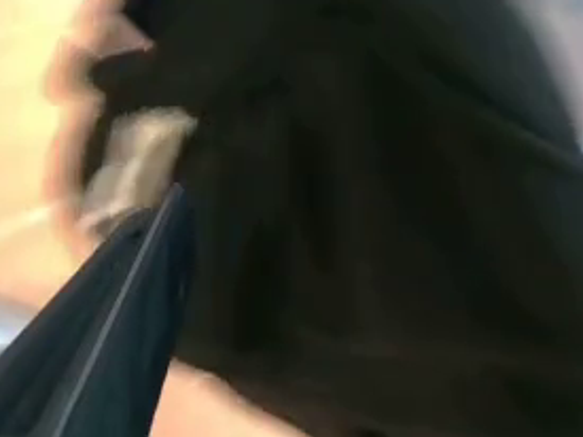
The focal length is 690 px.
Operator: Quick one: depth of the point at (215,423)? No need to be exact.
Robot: about 119cm
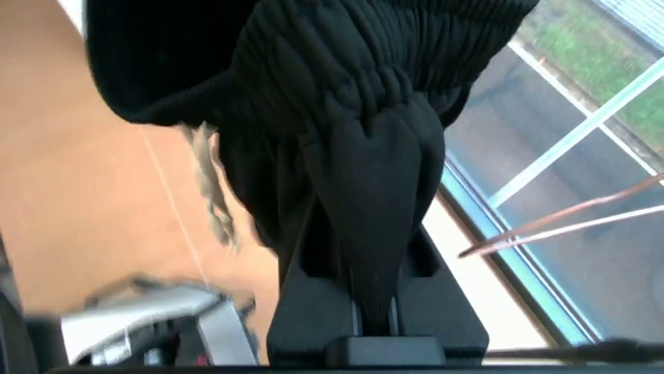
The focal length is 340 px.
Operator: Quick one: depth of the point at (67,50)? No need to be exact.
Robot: about 156cm
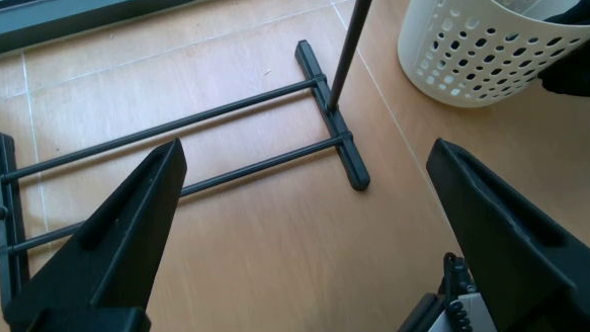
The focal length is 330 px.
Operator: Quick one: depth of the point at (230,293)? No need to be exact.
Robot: about 71cm
